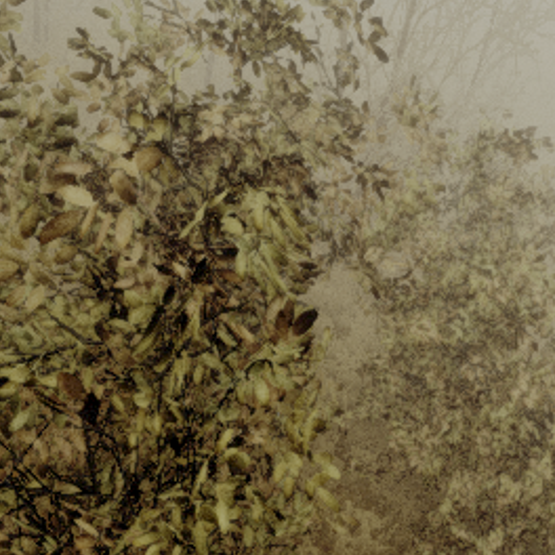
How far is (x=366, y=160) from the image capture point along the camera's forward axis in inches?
475

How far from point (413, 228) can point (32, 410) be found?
16.2 feet

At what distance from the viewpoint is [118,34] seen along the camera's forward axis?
4934 millimetres

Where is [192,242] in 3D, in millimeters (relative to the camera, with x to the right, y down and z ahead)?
(-533, -202, 4565)

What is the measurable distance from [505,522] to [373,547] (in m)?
1.78

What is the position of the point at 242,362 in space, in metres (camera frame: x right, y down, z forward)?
(-0.14, 0.39, 2.96)

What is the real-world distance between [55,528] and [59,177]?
110 inches

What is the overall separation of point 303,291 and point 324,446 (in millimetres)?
4505

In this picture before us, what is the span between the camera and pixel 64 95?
4.01 metres

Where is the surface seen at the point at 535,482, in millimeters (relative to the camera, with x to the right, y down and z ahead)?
(2848, 2271, 6951)

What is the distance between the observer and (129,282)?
399 centimetres

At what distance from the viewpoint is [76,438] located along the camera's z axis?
3.52 meters

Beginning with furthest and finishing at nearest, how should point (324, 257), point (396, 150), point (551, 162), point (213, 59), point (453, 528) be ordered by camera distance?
1. point (551, 162)
2. point (213, 59)
3. point (396, 150)
4. point (453, 528)
5. point (324, 257)

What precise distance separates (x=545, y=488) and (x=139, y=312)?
6.81 metres

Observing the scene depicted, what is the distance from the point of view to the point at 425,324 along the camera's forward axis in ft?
22.8

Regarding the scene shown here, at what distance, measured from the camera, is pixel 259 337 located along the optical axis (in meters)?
6.44

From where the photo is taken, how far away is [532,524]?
6876mm

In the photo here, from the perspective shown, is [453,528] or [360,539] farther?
[360,539]

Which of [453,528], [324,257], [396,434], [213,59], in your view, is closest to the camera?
[324,257]

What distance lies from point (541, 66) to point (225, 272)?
29.0 meters

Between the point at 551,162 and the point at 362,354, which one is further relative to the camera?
the point at 551,162

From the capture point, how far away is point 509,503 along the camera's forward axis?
7147 millimetres

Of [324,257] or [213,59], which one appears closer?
[324,257]
